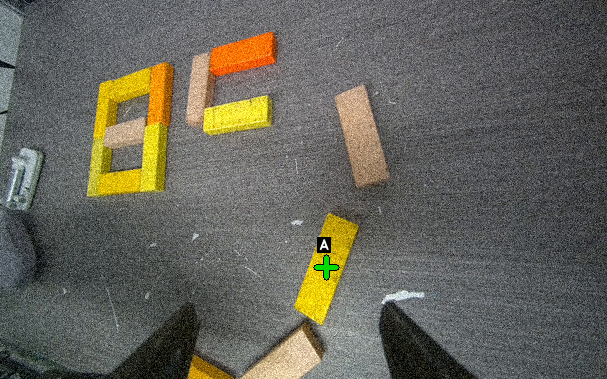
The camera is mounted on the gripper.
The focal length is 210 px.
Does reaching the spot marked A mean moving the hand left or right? Right
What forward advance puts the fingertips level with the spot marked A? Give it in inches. 3.3 inches
